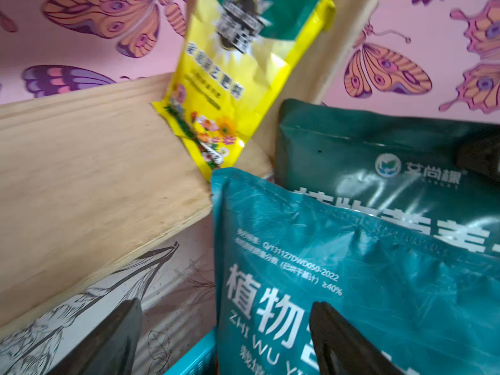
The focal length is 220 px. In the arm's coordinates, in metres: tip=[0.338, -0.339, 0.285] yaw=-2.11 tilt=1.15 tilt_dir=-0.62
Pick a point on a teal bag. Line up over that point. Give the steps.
Teal bag: at (446, 307)
Going straight down, the gripper lands at: (196, 348)
Offset right in the picture ~ 0.115 m
Offset up in the picture ~ 0.005 m
Picture right, in the arm's axes = (cos(yaw), sin(yaw)) = (cos(-2.11), sin(-2.11)) = (-0.513, -0.858)
Picture up, in the arm's axes = (-sin(yaw), cos(yaw)) = (0.858, -0.513)
Move = offset right * picture right + offset up * picture up = 0.115 * (-0.513, -0.858) + 0.005 * (0.858, -0.513) = (-0.055, -0.101) m
New position = tip + move = (0.338, -0.339) + (-0.055, -0.101) = (0.283, -0.440) m
Length of the move = sqrt((-0.055)**2 + (-0.101)**2) = 0.115 m
Lined up to begin with (within 0.02 m)? 0.115 >= 0.02, so no
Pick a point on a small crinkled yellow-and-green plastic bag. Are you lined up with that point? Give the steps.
Small crinkled yellow-and-green plastic bag: at (248, 39)
Going straight down, the gripper lands at: (196, 348)
Offset right in the picture ~ 0.007 m
Offset up in the picture ~ 0.163 m
Picture right, in the arm's axes = (cos(yaw), sin(yaw)) = (cos(-2.11), sin(-2.11)) = (-0.513, -0.858)
Picture up, in the arm's axes = (-sin(yaw), cos(yaw)) = (0.858, -0.513)
Move = offset right * picture right + offset up * picture up = 0.007 * (-0.513, -0.858) + 0.163 * (0.858, -0.513) = (0.136, -0.090) m
New position = tip + move = (0.338, -0.339) + (0.136, -0.090) = (0.474, -0.429) m
Length of the move = sqrt(0.136**2 + (-0.090)**2) = 0.163 m
Lined up (within 0.02 m)? 0.163 >= 0.02, so no
